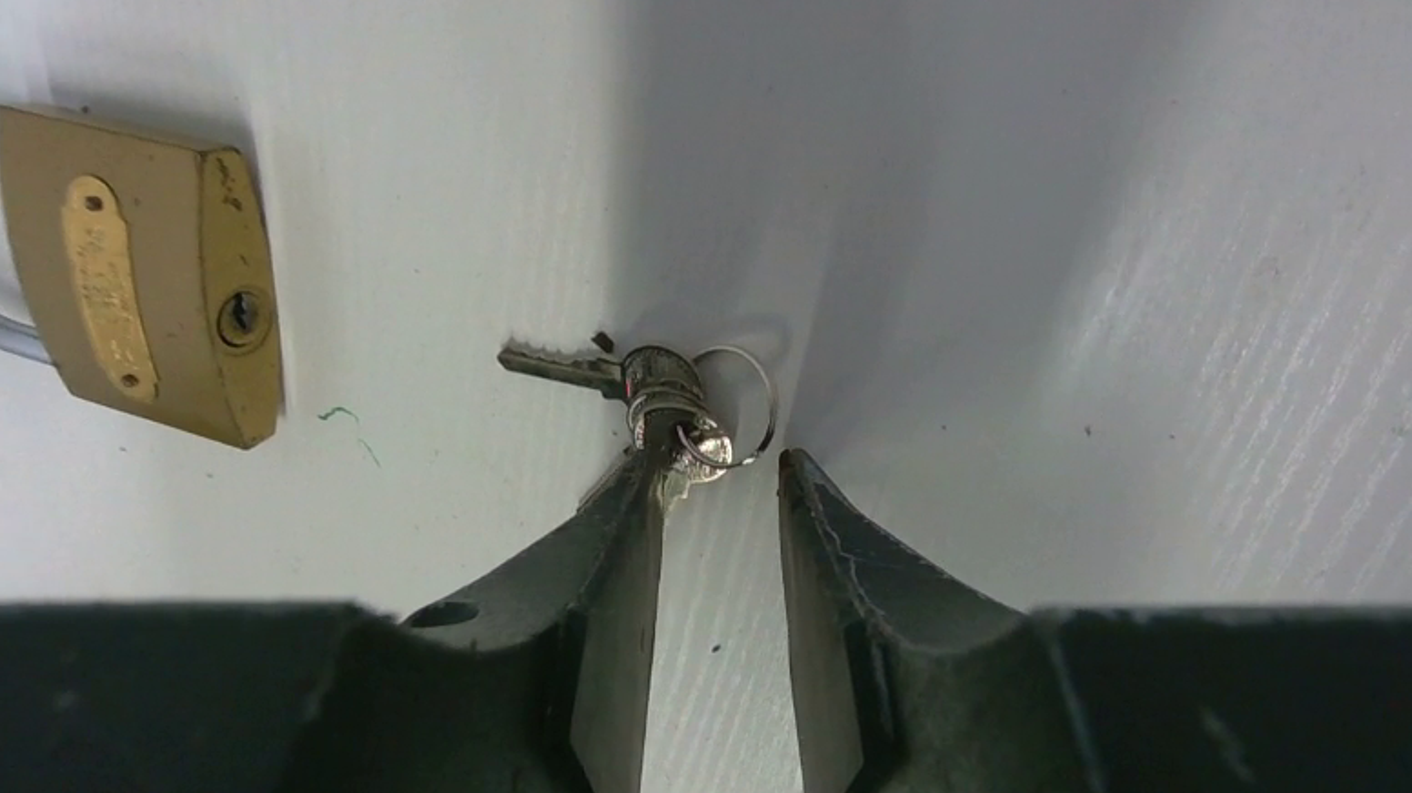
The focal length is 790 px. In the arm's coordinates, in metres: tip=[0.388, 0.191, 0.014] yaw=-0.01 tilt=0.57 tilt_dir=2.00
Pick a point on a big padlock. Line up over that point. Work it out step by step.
Big padlock: at (133, 219)
Going straight down, the gripper lands at: (723, 456)
Error right in the picture: about -0.117 m
Error up in the picture: about 0.042 m
Picture right, in the arm's axes = (cos(yaw), sin(yaw)) = (cos(-0.01), sin(-0.01)) = (1.000, -0.010)
Picture up, in the arm's axes = (-sin(yaw), cos(yaw)) = (0.010, 1.000)
Move = error right * picture right + error up * picture up = -0.117 * (1.000, -0.010) + 0.042 * (0.010, 1.000) = (-0.117, 0.043) m
Goal = tip + move = (0.388, 0.191) + (-0.117, 0.043) = (0.271, 0.234) m
Length of the move = sqrt((-0.117)^2 + 0.043^2) = 0.125 m
Lined up before the move (within 0.02 m)? 0.125 >= 0.02, so no
